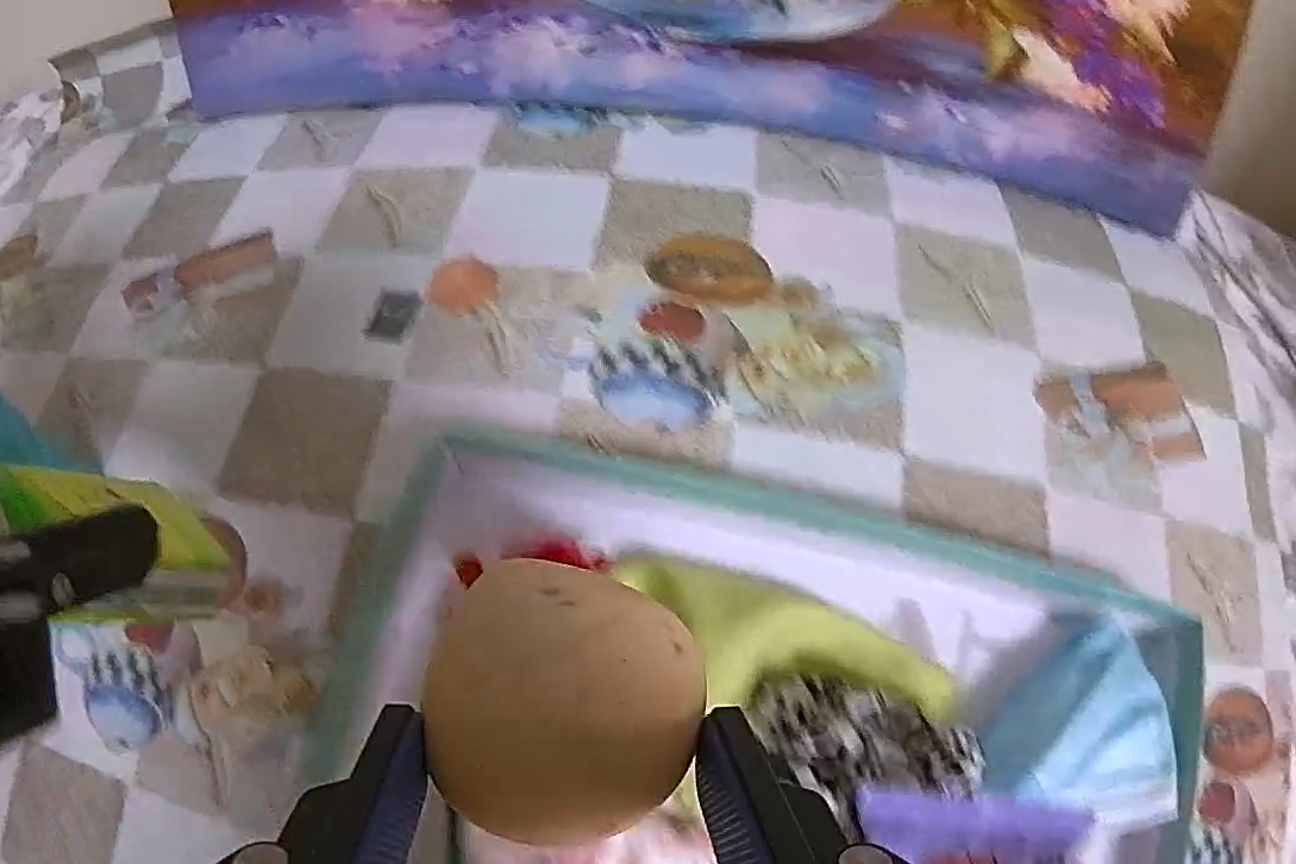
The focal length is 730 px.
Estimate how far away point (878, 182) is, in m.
0.301
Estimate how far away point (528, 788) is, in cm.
11.1
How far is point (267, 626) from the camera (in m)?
0.255
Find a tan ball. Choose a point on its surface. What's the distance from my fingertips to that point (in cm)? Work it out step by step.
Where the fingertips would meet: pixel (559, 730), depth ≈ 12.9 cm
Tan ball: pixel (563, 693), depth ≈ 11.4 cm
Ahead = object depth − fingertip depth = 11.4 − 12.9 = -1.5 cm
Right of the fingertips ≈ 0.0 cm
Down from the fingertips ≈ -1.1 cm
Straight-line distance = √(ahead² + right² + down²) = √((-1.5)² + 0.0² + (-1.1)²) = 1.9 cm
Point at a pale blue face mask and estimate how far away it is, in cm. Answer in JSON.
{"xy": [1078, 731], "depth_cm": 18.1}
